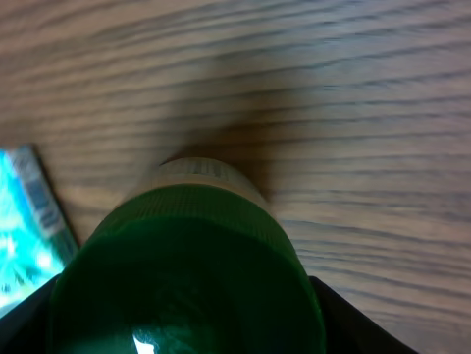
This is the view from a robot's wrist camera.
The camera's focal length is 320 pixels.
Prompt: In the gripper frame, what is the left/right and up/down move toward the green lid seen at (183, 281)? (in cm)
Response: 0.2 cm left and 2.3 cm up, roughly.

